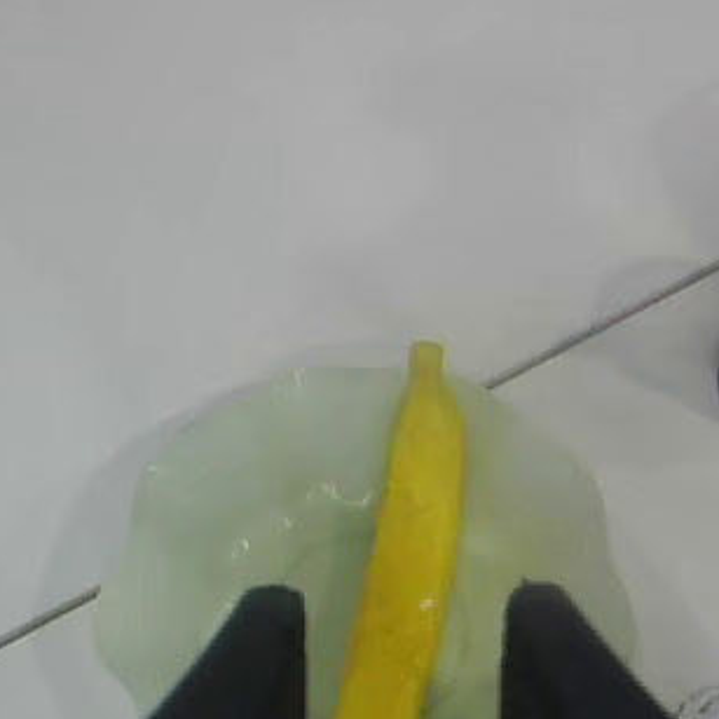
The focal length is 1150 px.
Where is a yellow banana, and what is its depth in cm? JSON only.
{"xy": [411, 574], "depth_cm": 49.8}
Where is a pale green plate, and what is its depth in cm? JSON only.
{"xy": [258, 497], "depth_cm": 53.4}
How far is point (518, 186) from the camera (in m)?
0.658
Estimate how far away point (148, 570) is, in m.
0.490
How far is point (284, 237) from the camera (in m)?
0.637
